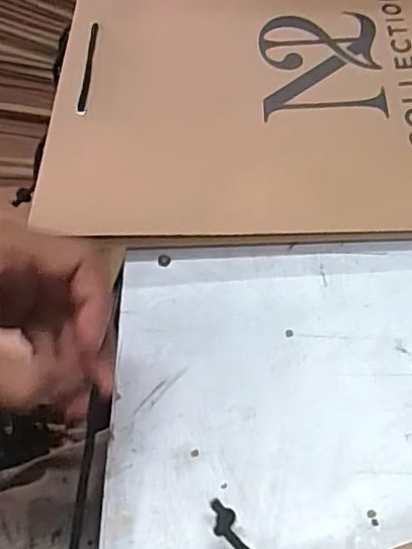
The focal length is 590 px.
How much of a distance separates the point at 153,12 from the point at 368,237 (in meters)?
0.279

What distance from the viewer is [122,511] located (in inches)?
12.93

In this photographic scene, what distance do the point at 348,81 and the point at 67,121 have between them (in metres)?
0.218

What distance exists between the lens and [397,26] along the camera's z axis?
1.543ft

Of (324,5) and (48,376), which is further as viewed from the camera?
(324,5)

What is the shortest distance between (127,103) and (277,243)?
168 mm

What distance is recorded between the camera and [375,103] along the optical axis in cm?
44.0

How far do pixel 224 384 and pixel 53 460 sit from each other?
17.6 cm

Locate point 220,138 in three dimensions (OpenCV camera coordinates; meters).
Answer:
(0.012, -0.103, 0.438)

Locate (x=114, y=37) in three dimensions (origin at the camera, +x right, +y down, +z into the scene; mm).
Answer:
(-74, -196, 488)

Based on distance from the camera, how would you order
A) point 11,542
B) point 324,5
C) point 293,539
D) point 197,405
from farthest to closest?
point 324,5 > point 11,542 > point 197,405 > point 293,539

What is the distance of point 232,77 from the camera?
458 millimetres

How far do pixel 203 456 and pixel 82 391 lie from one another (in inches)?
3.46

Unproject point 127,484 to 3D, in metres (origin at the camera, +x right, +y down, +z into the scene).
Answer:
(-0.042, 0.114, 0.336)

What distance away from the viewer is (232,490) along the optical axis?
0.328m

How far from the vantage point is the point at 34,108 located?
97.2 centimetres

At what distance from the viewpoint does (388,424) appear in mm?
337

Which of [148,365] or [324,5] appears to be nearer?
[148,365]

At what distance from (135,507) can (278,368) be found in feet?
0.363

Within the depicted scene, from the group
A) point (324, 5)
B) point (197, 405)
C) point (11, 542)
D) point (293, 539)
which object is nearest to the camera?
point (293, 539)

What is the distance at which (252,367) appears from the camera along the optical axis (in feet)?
1.191

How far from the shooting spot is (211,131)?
44.1 cm

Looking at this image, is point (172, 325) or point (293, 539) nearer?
point (293, 539)
